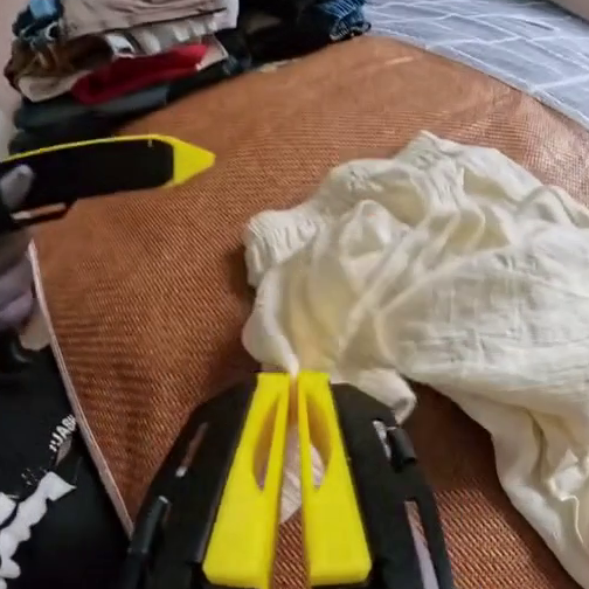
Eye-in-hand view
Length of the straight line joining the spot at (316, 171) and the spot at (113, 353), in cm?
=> 26.6 cm.
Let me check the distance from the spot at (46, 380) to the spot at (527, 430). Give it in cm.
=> 40.2 cm.
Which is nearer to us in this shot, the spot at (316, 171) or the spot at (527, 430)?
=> The spot at (527, 430).
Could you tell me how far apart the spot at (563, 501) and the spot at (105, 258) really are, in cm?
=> 45.7 cm.
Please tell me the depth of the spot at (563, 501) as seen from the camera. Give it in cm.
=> 13.7 cm.
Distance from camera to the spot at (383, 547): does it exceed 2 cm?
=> Yes.
